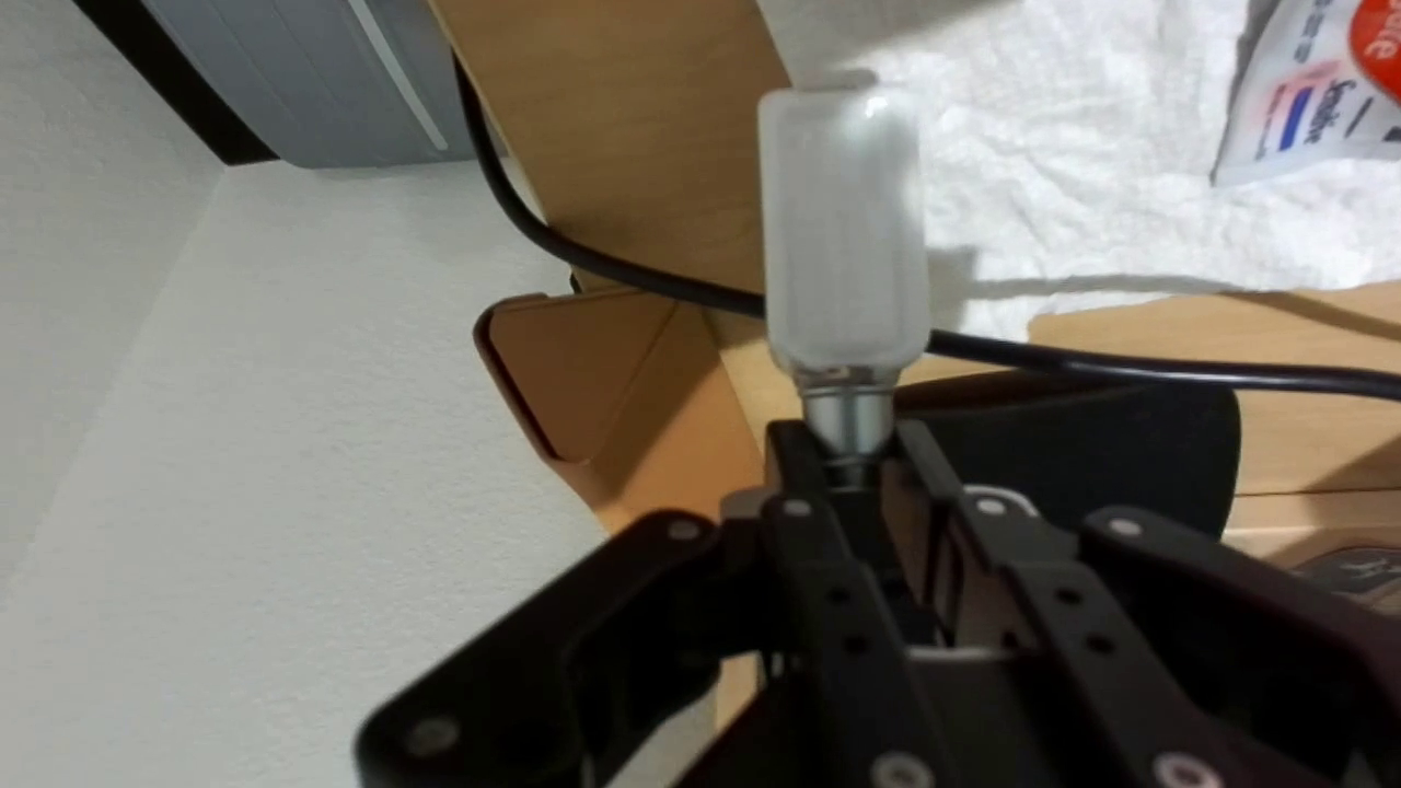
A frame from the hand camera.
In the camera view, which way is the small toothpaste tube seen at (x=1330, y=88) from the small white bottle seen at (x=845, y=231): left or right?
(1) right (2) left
(1)
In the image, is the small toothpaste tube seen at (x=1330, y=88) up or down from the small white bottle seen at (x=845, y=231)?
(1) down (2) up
(2)
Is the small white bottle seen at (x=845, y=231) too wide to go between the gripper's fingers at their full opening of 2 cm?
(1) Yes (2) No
(1)
